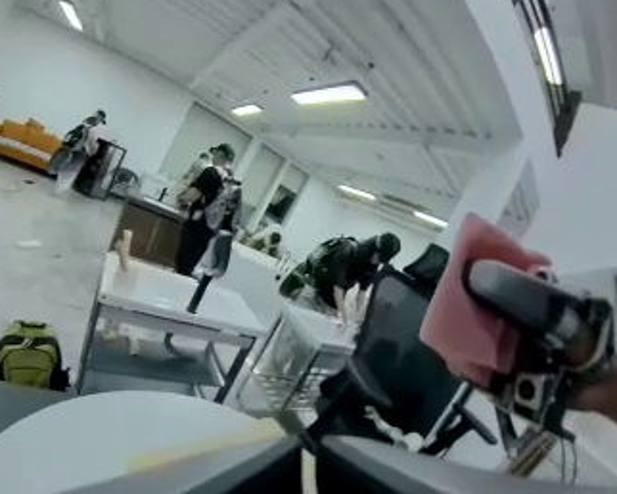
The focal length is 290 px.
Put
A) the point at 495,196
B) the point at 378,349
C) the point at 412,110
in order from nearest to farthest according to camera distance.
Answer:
1. the point at 378,349
2. the point at 495,196
3. the point at 412,110

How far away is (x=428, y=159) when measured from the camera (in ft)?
11.826

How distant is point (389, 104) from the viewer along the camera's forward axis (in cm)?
305.6

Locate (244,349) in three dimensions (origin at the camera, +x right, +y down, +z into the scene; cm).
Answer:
(-30.4, 47.8, 127.7)

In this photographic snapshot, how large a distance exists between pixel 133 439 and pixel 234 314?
103.7 cm

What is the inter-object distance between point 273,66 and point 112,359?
3.699 meters

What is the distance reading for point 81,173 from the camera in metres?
4.424

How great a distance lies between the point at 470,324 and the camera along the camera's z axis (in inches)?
6.97

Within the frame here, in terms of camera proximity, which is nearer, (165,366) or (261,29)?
(165,366)

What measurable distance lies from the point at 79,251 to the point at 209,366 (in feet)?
7.857

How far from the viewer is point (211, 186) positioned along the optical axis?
98.30 inches

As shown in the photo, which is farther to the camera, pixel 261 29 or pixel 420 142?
pixel 420 142

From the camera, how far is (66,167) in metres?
3.924

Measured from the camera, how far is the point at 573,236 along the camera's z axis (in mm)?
2089

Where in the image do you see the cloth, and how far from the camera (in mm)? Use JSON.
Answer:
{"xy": [466, 316], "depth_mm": 178}

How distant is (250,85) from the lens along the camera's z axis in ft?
14.063

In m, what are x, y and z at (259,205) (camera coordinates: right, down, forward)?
(-0.925, -0.797, 5.504)

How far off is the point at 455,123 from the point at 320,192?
2.978 m
